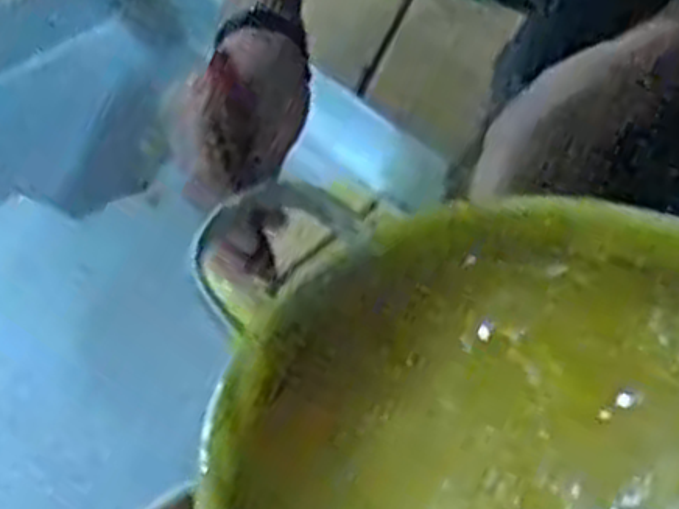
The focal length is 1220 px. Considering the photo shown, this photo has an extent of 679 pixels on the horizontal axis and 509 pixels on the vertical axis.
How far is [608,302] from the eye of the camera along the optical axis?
558mm

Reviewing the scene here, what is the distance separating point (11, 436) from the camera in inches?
27.18

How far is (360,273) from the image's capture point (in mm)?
539

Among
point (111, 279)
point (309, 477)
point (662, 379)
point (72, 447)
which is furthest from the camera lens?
point (111, 279)

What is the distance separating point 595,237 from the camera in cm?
56.4

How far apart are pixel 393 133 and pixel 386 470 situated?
1.144 feet

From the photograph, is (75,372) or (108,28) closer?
(75,372)

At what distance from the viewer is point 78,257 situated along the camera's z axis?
78.2 centimetres

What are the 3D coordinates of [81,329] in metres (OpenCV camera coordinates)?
(-0.161, 0.047, 0.750)

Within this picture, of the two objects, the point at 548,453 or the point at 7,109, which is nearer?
the point at 548,453

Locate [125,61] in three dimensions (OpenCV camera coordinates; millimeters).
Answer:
(-151, -137, 854)

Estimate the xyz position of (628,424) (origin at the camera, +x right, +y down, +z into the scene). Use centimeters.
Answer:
(12.0, 7.1, 51.8)

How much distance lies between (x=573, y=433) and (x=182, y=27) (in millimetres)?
501

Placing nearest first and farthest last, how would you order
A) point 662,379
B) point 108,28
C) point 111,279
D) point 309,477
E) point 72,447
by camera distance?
point 309,477
point 662,379
point 72,447
point 111,279
point 108,28

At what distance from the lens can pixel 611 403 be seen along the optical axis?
524 millimetres

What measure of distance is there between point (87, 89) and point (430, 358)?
0.41 m

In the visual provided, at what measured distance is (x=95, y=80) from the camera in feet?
2.75

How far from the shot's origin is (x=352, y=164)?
83.8cm

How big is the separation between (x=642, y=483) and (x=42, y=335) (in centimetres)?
39.6

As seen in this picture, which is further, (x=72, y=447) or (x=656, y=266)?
(x=72, y=447)

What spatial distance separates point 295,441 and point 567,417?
0.385 ft

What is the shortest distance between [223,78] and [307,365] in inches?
7.07

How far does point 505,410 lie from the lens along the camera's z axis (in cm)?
51.9
